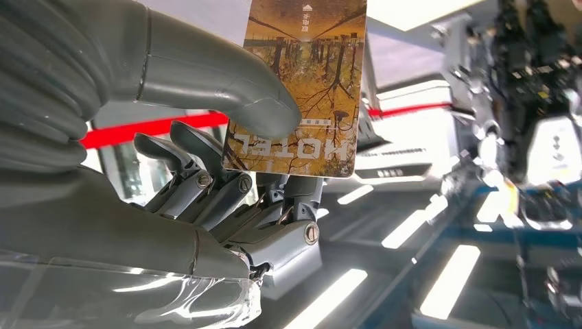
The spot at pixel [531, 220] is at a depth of 2.14m.
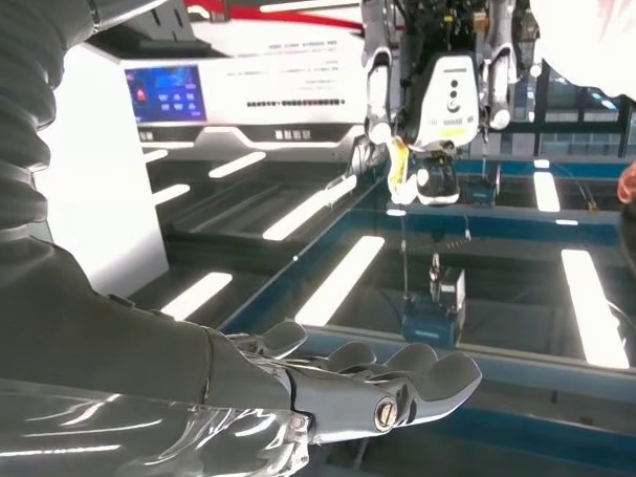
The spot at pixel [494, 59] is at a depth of 2.18m.
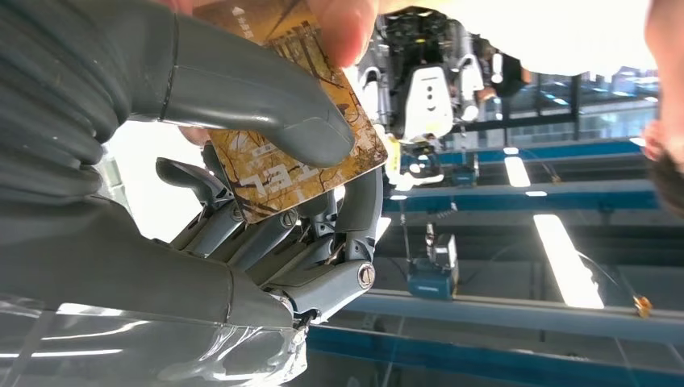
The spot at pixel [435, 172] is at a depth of 2.48m.
